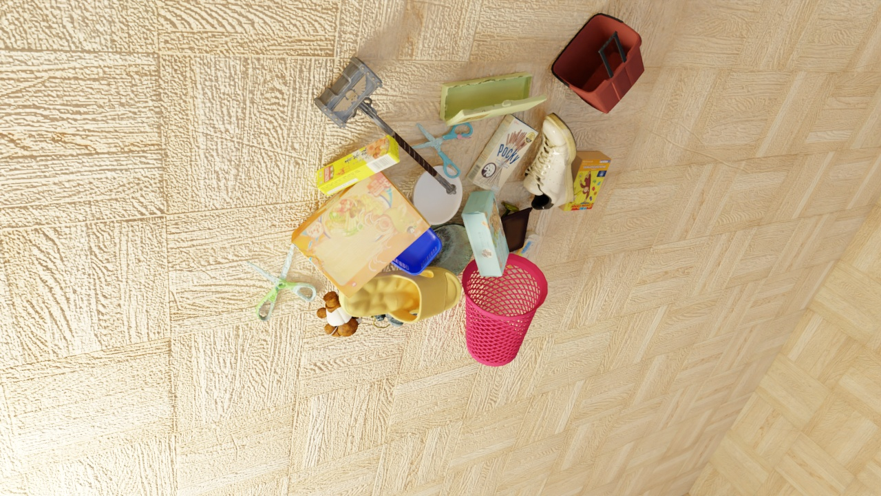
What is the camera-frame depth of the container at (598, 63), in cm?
115.2
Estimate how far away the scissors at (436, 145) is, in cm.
115.1
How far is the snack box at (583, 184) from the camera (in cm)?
139.7
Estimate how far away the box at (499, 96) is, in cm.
113.6
